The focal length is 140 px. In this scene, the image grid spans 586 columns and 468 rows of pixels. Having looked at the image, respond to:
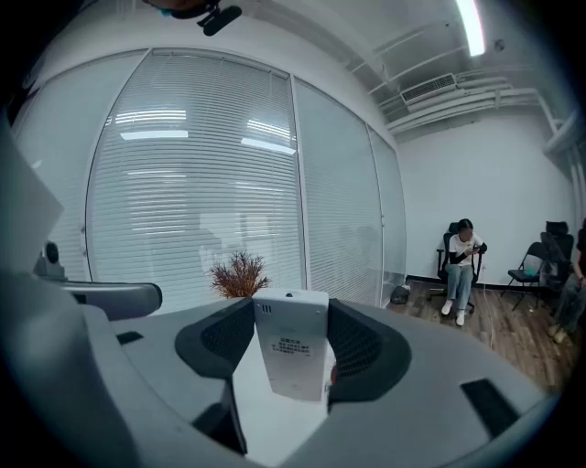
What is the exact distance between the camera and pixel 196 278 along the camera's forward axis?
0.493m

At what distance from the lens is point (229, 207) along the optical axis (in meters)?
0.579

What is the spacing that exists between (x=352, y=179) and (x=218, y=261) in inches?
44.28

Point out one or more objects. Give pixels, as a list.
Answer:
- remote (293, 356)

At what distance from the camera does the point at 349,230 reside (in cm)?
100.5

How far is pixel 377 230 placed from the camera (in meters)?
1.271

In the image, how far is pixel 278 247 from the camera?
0.707 m

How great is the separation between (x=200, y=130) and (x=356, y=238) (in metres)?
1.229

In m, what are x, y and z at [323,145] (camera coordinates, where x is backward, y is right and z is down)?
(-0.892, 0.220, -0.627)

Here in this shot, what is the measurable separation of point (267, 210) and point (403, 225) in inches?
82.59

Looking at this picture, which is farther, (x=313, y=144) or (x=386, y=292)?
(x=386, y=292)

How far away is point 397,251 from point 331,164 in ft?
5.064

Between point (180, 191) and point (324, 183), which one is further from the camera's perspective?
point (324, 183)

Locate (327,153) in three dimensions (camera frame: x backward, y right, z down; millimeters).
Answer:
(-907, 247, -575)

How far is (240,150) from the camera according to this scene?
1.965ft

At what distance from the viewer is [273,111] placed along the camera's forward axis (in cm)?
68.7

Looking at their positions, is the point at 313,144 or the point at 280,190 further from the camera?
the point at 313,144

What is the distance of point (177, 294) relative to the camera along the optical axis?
0.442 metres
